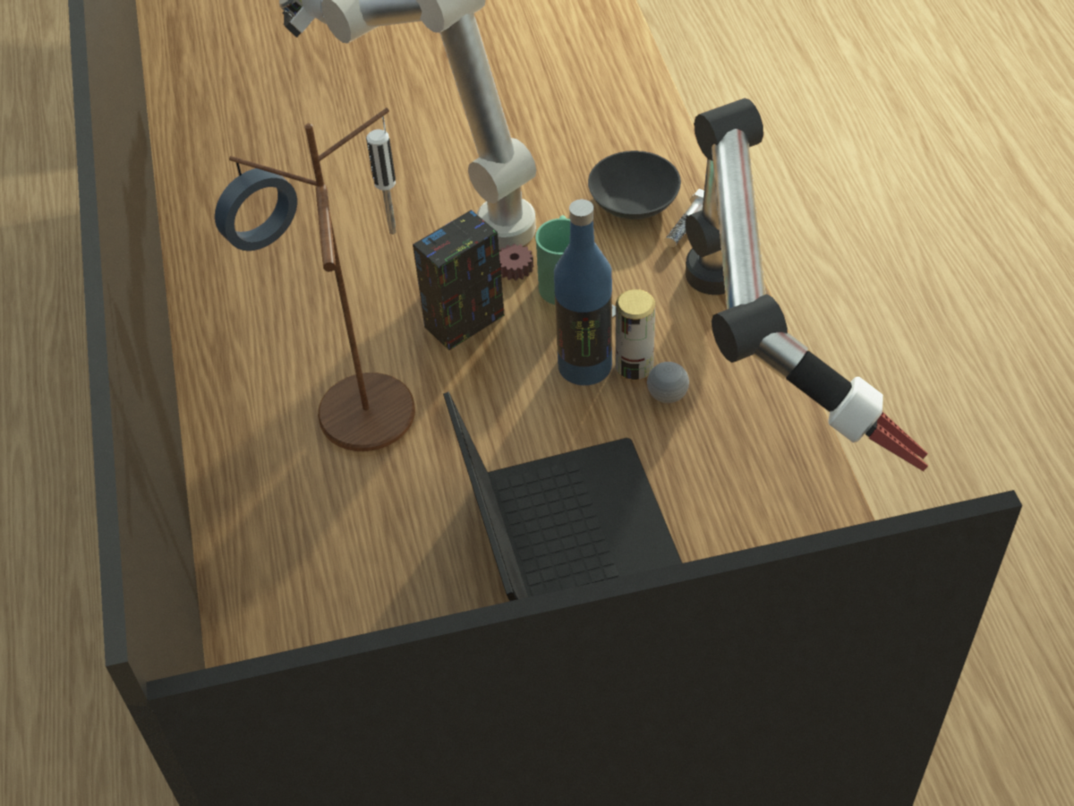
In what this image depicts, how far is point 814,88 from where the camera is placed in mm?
3613

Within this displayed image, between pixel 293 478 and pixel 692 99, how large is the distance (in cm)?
193.8

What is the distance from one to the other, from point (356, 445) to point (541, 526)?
0.284 meters

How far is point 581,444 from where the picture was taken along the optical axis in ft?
6.608

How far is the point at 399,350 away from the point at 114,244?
477 mm

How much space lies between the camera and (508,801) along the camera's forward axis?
1.739 m

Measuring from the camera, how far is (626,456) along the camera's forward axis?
6.509 feet

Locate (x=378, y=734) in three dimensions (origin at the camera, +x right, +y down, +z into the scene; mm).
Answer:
(-164, 342, 1546)

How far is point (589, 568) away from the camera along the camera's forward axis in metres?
1.875

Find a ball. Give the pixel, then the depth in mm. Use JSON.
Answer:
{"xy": [668, 382], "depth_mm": 2011}

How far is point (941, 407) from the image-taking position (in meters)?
2.983

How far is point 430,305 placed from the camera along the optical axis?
2.096m

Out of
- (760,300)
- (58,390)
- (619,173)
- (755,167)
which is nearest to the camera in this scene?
(760,300)

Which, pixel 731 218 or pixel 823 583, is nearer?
pixel 823 583

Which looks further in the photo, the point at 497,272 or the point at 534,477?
the point at 497,272

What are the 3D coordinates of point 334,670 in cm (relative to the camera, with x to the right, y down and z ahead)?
(-19.3, 25.5, 143.0)

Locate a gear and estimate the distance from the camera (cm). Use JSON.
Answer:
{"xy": [515, 261], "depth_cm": 220.4}

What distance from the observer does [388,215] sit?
6.049 ft

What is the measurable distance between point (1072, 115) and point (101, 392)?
2690 millimetres
